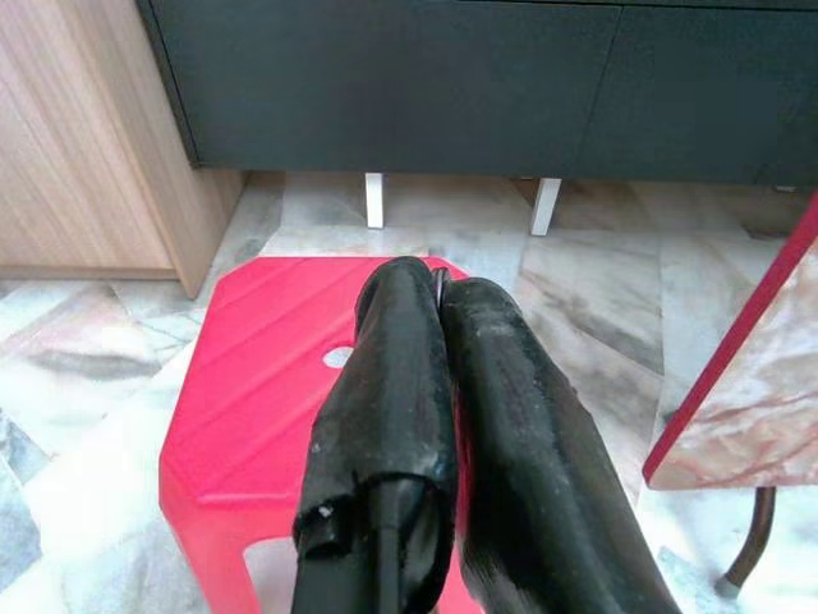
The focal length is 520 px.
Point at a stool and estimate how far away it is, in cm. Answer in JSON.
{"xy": [276, 385], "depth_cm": 41.7}
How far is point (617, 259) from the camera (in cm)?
120.5
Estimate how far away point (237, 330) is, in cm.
46.0
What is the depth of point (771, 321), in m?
0.39
